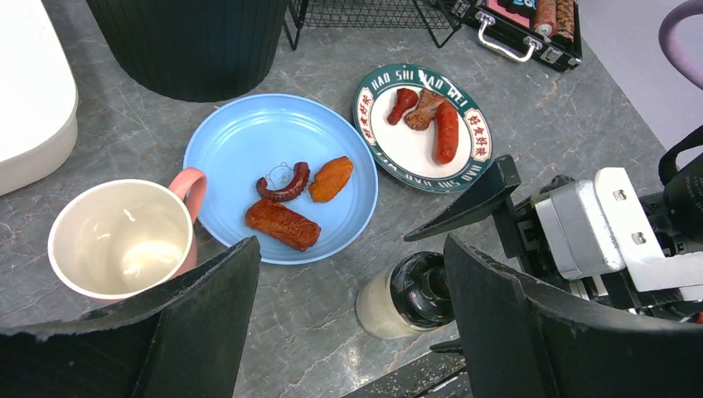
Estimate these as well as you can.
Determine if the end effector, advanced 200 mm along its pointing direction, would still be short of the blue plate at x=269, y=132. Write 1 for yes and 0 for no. 1
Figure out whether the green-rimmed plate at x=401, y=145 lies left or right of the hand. right
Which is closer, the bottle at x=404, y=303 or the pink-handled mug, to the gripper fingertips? the bottle
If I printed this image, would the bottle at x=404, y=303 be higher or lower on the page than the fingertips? lower
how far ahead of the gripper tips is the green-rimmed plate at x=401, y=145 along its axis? 267 mm
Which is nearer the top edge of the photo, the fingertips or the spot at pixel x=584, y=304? the fingertips
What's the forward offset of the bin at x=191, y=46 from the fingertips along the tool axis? 241 mm
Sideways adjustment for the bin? left 150 mm
